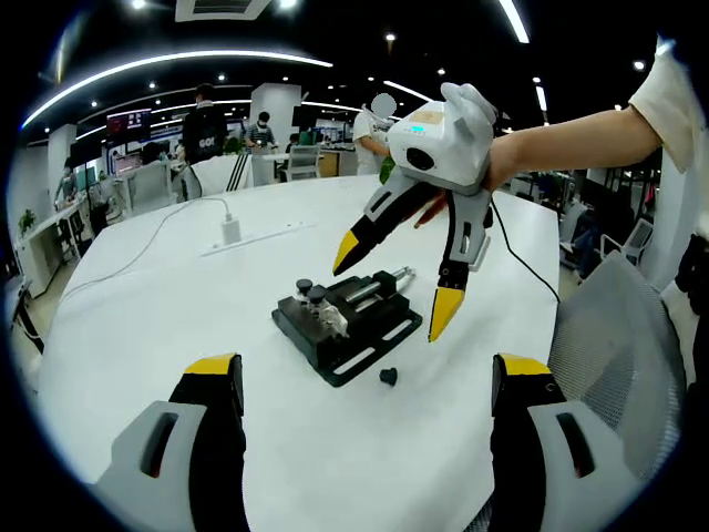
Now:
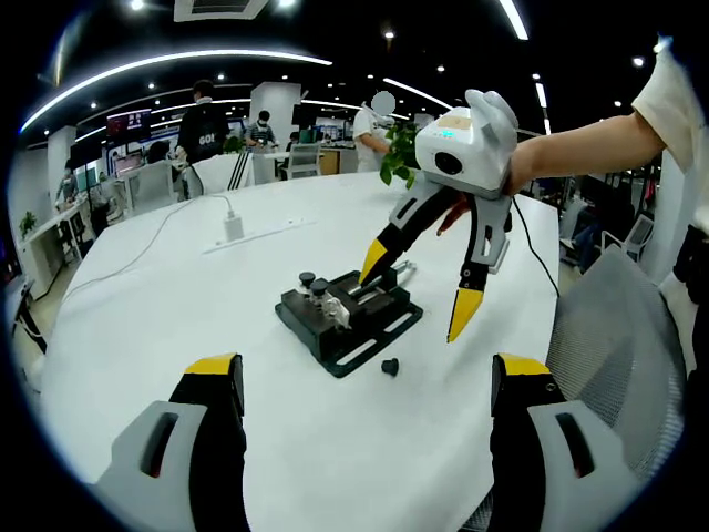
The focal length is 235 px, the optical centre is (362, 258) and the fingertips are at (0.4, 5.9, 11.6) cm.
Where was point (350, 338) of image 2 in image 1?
[348, 347]
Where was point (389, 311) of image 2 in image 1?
[388, 319]
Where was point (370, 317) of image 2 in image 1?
[369, 325]
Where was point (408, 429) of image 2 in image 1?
[406, 438]
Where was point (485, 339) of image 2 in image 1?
[484, 346]
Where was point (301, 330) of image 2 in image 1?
[298, 338]
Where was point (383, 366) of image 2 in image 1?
[381, 375]
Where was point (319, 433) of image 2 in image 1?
[316, 442]
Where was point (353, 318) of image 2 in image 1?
[351, 326]
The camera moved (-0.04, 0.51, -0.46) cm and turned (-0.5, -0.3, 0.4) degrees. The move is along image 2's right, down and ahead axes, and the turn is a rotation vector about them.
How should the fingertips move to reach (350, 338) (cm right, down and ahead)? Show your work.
In image 1: (348, 347)
Lens distortion: small
With the camera's turn undone = (348, 347) rotated by (0.5, 0.3, -0.4) degrees = (350, 345)
Disparity in y = 345 - 338 = 7 px, too small to triangulate
Depth by eye ≈ 24.1 cm
Right of the camera ≈ -1.3 cm
Down from the camera ≈ 8.6 cm
From the fingertips = (right, down, depth) - fingertips = (-1.3, 8.6, 24.1) - (0.4, 5.9, 11.6) = (-1.7, 2.7, 12.5) cm
If I closed now, would that point be between the fingertips? no
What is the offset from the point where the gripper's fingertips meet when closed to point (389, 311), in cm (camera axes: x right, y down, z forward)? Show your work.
In image 1: (388, 319)
Lens distortion: small
With the camera's turn undone = (388, 319) rotated by (0.5, 0.3, -0.4) degrees = (390, 317)
Disparity in y = 317 - 311 = 6 px, too small to triangulate
Depth by eye ≈ 28.1 cm
Right of the camera ≈ 3.3 cm
Down from the camera ≈ 6.5 cm
From the fingertips = (right, down, depth) - fingertips = (3.3, 6.5, 28.1) - (0.4, 5.9, 11.6) = (2.9, 0.6, 16.5) cm
If I closed now, would that point be between the fingertips? no
